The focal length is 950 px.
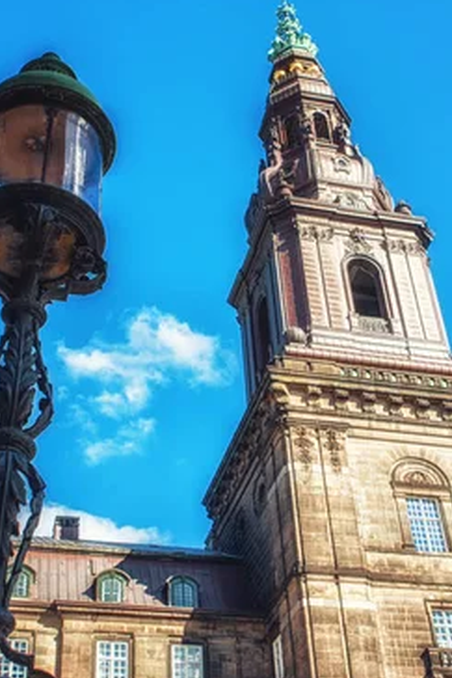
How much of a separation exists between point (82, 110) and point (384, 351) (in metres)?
29.5

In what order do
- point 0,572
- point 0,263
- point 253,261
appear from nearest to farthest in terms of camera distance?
point 0,572 < point 0,263 < point 253,261

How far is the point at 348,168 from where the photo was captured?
138 feet

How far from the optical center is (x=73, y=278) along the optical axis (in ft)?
21.5

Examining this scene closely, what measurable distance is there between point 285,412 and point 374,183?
15.1m

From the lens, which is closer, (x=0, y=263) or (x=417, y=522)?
(x=0, y=263)

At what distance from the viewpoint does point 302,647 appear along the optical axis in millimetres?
27106

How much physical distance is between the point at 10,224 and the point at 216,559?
29094mm

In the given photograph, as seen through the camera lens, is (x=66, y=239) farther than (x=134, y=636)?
No

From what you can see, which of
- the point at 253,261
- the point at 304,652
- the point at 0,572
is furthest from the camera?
the point at 253,261

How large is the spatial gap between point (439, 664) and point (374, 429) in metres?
7.65

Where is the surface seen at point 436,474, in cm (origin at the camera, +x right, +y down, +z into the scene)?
(697, 444, 3197)

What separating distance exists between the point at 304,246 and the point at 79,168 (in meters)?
31.1

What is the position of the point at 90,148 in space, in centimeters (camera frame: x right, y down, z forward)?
(-98, -138, 679)

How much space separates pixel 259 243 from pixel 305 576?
53.1 ft

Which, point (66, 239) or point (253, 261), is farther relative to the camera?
point (253, 261)

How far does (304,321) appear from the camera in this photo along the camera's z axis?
35572mm

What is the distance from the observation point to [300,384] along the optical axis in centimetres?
3173

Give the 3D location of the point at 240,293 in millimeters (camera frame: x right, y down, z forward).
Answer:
(671, -2065, 42724)

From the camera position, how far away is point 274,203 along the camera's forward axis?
3869 centimetres

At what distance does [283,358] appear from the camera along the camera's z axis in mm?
32599

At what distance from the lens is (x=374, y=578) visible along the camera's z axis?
28.9 metres

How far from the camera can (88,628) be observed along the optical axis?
29.6 metres
